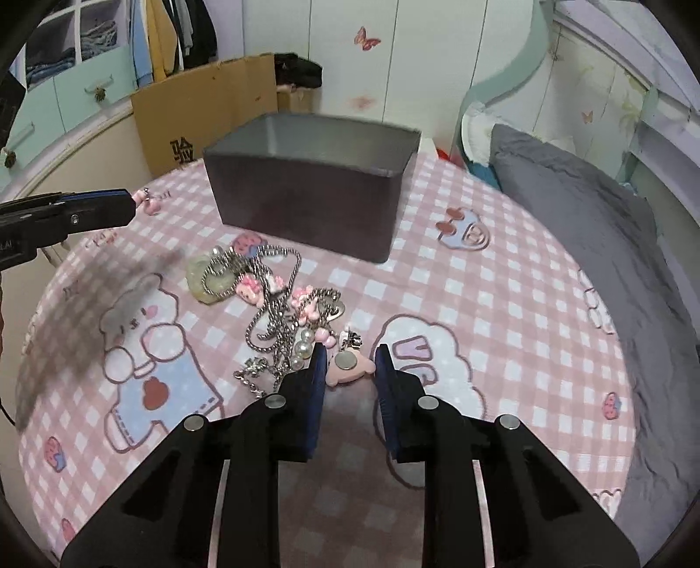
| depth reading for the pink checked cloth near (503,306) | 16.4 cm. |
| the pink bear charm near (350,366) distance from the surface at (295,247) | 9.8 cm. |
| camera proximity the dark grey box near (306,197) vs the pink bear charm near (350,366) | The pink bear charm. |
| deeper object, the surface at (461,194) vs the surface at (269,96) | The surface at (269,96). |
